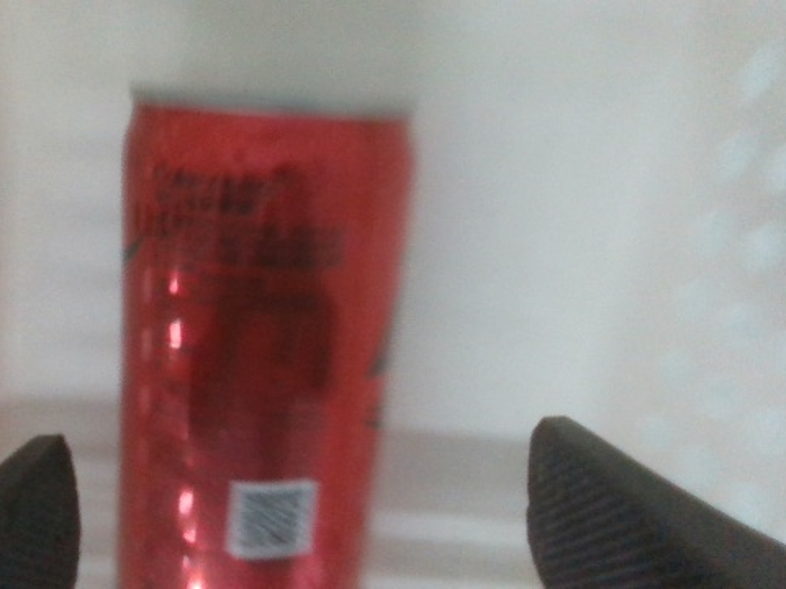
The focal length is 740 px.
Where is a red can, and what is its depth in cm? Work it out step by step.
Pixel: (266, 336)
Endpoints: (124, 343), (386, 348)
Size in pixels = √((386 − 124)² + (348 − 343)²) = 262 px
Actual size ≈ 6.2 cm
Distance = focal length × actual size / size in pixels = 740 × 6.2 / 262 = 17.5 cm
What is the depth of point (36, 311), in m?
0.183
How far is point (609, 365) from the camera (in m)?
0.193
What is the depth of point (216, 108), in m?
0.162
